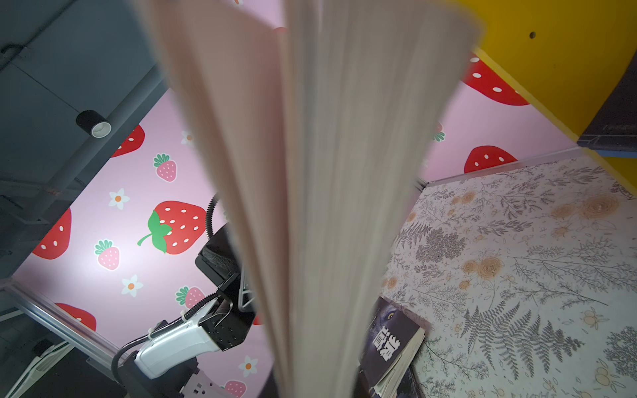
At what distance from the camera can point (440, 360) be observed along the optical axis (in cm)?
40.1

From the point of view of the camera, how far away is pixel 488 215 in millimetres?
501

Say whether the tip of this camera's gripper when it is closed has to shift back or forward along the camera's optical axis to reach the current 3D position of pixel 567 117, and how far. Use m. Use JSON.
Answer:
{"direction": "forward", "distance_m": 0.141}

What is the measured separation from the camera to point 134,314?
0.714 metres

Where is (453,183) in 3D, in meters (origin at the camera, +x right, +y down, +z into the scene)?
(0.428, -0.029, 0.692)

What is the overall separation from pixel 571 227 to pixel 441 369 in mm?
302

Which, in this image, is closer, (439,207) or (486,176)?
(486,176)

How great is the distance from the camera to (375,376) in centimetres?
46.1

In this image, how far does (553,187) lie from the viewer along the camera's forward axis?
410 millimetres

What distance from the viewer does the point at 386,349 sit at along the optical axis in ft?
1.581

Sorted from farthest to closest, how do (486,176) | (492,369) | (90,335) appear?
(90,335) → (486,176) → (492,369)

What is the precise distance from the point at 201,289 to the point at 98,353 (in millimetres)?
314

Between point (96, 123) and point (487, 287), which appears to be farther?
point (96, 123)

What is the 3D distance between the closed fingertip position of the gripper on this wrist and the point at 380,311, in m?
0.588

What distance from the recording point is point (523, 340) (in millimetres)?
316

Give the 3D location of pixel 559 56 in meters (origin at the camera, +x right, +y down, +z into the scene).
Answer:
(0.245, -0.130, 0.224)

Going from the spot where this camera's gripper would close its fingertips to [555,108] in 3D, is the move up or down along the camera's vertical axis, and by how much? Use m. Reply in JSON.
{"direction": "up", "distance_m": 0.135}

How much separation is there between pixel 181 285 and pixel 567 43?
0.967 metres

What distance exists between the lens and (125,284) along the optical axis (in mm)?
718

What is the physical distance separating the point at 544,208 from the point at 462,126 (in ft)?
0.834

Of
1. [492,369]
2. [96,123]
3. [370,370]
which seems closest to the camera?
[492,369]

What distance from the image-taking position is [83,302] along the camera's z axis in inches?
27.41

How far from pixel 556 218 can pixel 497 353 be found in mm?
232

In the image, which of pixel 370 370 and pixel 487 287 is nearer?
pixel 487 287

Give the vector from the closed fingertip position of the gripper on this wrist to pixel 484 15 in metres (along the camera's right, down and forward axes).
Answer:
(0.170, -0.218, 0.128)

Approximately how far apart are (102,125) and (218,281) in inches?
92.60

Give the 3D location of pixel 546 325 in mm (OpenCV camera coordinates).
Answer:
(316, 168, 304)
